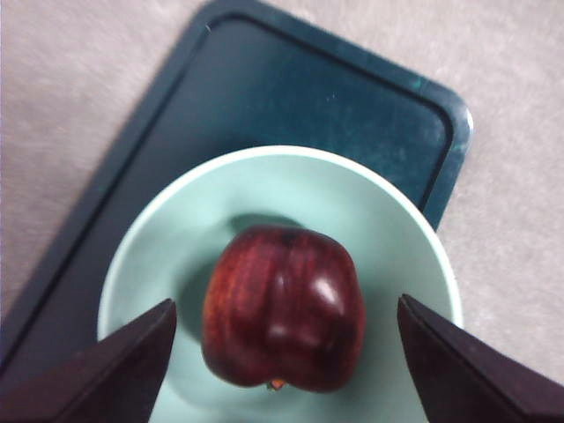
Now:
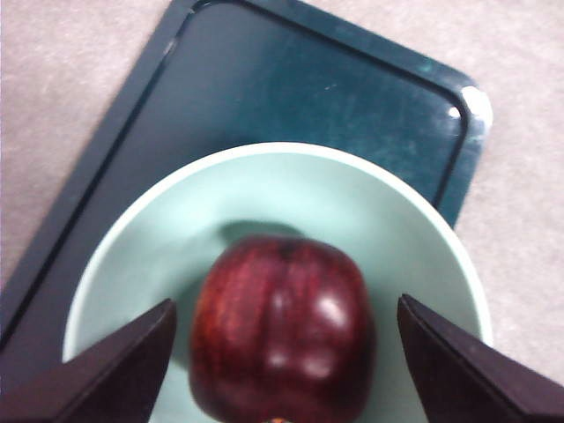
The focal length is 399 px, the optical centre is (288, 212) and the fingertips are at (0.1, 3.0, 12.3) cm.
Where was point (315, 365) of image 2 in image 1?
[310, 334]
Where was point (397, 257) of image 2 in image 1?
[384, 247]
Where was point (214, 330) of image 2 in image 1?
[226, 301]
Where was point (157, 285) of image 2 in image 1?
[175, 266]
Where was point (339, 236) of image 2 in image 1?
[334, 228]
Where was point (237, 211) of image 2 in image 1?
[245, 204]
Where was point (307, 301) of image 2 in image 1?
[305, 280]
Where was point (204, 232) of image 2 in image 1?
[216, 221]
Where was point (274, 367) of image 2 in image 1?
[276, 334]
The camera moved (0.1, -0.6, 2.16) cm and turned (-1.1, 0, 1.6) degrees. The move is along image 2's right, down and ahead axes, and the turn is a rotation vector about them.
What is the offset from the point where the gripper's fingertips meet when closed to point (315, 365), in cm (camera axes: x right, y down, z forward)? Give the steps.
Match in image 1: (310, 334)
Lens distortion: small
With the camera's turn undone = (310, 334) rotated by (1.1, 0, -1.6) degrees = (313, 325)
Parallax in y = 325 − 365 = -40 px
Pixels from centre = 325 − 212 = 113 px
Depth = (focal length × move down − pixels from centre × move ahead) / parallax = (399 × (-0.6) − 113 × 2.16) / (-40) = (-239.4 − 244.08) / (-40) = -483.48 / (-40) = 12.1 cm
Right of the camera = (x − centre x) × depth / focal length = (315 − 288) × 12.1 / 399 = 0.8 cm
Down from the camera = (y − centre y) × depth / focal length = (365 − 212) × 12.1 / 399 = 4.6 cm
From the fingertips = (right, down, depth) − fingertips = (0.8, 4.6, 12.1) − (0.1, 3.0, 12.3) = (0.7, 1.6, -0.2) cm
Between the fingers? maybe
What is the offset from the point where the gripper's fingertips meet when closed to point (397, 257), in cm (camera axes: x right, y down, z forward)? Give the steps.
Match in image 1: (384, 247)
Lens distortion: small
With the camera's turn undone = (384, 247) rotated by (1.1, 0, -1.6) degrees = (385, 237)
Parallax in y = 237 − 257 = -20 px
Pixels from centre = 237 − 212 = 25 px
Depth = (focal length × move down − pixels from centre × move ahead) / parallax = (399 × (-0.6) − 25 × 2.16) / (-20) = (-239.4 − 54) / (-20) = -293.4 / (-20) = 14.7 cm
Right of the camera = (x − centre x) × depth / focal length = (397 − 288) × 14.7 / 399 = 4.0 cm
Down from the camera = (y − centre y) × depth / focal length = (257 − 212) × 14.7 / 399 = 1.7 cm
From the fingertips = (right, down, depth) − fingertips = (4.0, 1.7, 14.7) − (0.1, 3.0, 12.3) = (3.9, -1.3, 2.4) cm
Between the fingers? no
